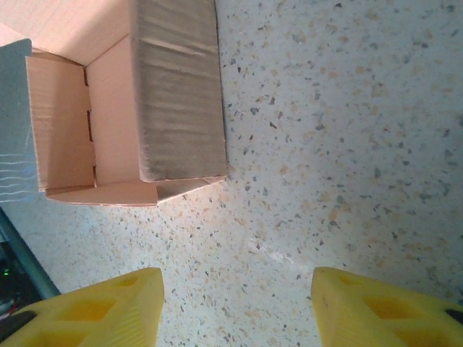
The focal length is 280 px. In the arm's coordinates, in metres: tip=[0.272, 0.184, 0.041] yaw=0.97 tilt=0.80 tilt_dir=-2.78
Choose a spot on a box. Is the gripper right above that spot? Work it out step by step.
Box: pixel (123, 81)
Where the gripper would land: (288, 255)
Gap right in the image ≈ -0.119 m
Gap up in the image ≈ 0.096 m
Image right, in the arm's axes = (cos(yaw), sin(yaw)) = (cos(0.97), sin(0.97)) = (0.565, 0.825)
Image up, in the arm's axes = (-sin(yaw), cos(yaw)) = (-0.825, 0.565)
Move = gap right × image right + gap up × image up = -0.119 × (0.565, 0.825) + 0.096 × (-0.825, 0.565) = (-0.146, -0.044) m
Goal = tip + move = (0.272, 0.184) + (-0.146, -0.044) = (0.126, 0.140) m
Length of the move = √((-0.146)² + (-0.044)²) = 0.152 m
Lined up (within 0.02 m)? 0.152 ≥ 0.02, so no
